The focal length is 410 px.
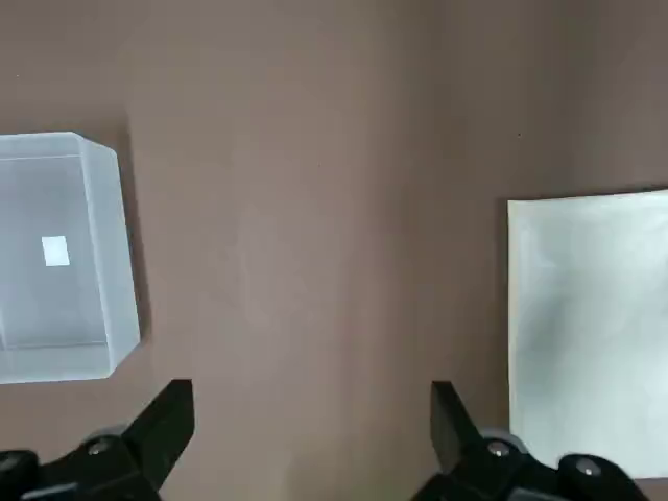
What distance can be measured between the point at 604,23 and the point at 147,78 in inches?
25.92

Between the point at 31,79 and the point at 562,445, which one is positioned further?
the point at 562,445

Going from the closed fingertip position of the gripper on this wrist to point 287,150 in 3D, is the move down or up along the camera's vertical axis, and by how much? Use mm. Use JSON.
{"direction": "up", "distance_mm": 206}

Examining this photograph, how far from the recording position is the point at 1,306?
2.054ft

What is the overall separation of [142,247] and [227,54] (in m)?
0.311

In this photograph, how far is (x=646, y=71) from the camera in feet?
1.911

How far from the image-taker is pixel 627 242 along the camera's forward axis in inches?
24.25

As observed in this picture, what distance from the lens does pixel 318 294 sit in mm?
629

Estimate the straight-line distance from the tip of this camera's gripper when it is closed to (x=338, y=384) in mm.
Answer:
520

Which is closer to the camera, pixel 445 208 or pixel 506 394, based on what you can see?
pixel 445 208

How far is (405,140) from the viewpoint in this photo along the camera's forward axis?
0.595m

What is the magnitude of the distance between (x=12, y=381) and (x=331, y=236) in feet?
1.569

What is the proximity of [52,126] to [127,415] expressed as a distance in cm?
46.2

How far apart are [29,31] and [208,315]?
1.558 feet

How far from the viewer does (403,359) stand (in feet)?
2.122

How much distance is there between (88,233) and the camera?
61.0cm

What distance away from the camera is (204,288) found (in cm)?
62.6

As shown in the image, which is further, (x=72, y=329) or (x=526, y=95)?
(x=72, y=329)

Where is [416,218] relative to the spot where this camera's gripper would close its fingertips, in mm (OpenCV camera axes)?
(131, -108, 457)

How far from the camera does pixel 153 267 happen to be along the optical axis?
620 millimetres

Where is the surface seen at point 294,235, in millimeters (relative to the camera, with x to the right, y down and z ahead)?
(-62, -32, 615)

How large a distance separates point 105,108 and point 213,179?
0.603 ft

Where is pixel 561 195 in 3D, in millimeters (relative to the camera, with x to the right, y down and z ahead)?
(341, -92, 609)

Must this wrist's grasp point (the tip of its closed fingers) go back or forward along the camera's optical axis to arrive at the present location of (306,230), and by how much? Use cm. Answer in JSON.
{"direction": "forward", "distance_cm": 45.8}

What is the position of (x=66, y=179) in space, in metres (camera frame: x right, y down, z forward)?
(-0.401, -0.115, 0.597)
